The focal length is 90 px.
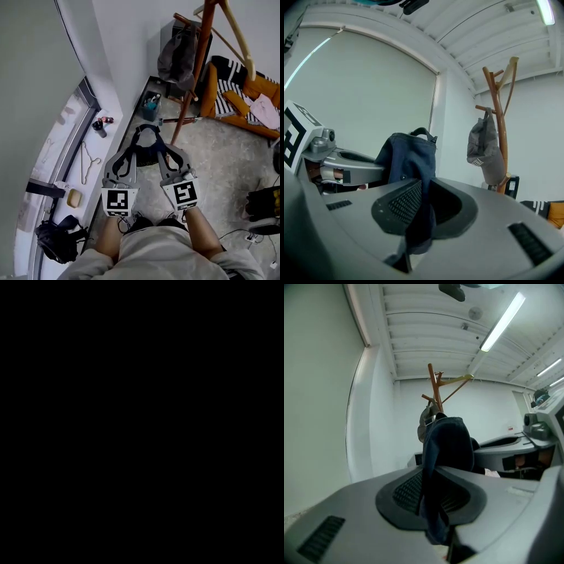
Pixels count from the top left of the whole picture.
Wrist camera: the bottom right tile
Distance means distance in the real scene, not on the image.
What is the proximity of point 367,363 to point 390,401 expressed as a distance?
0.759 metres

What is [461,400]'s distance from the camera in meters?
1.979

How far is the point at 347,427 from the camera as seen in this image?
63.0cm

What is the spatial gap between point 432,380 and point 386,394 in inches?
39.97

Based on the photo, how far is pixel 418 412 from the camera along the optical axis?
1.840 metres

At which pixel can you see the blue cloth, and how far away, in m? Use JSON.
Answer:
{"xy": [442, 454], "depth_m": 0.112}

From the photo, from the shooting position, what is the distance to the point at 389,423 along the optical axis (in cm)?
131.4

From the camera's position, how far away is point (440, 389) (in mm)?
2016

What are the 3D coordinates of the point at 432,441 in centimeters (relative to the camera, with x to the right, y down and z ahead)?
(1.1, 2.3, 10.7)

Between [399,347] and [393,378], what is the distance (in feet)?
2.380

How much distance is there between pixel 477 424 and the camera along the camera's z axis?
6.095 ft

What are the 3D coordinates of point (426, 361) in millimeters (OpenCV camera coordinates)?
(55, -1415, 1713)

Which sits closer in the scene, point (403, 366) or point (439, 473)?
point (439, 473)

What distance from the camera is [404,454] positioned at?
1.611 m

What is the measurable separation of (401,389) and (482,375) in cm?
238.4

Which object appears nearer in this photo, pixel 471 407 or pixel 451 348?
pixel 451 348

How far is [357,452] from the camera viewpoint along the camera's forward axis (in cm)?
60.4

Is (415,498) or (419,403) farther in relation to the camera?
(419,403)
